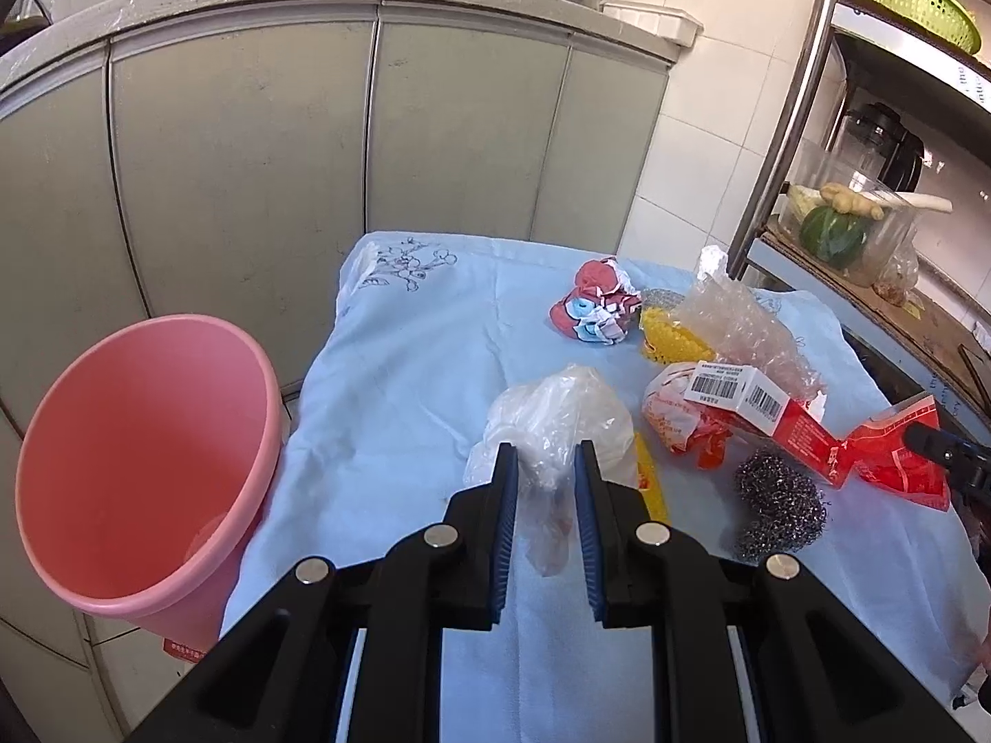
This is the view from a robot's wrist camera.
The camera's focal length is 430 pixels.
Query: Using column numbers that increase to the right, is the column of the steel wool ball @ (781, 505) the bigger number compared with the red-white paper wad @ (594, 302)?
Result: yes
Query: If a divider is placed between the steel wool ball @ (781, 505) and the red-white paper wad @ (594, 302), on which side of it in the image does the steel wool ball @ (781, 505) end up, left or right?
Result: right
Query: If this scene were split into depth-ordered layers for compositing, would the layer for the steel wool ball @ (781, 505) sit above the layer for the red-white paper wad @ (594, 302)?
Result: yes
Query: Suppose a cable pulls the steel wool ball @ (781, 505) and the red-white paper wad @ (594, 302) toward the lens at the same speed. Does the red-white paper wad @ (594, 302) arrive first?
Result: no
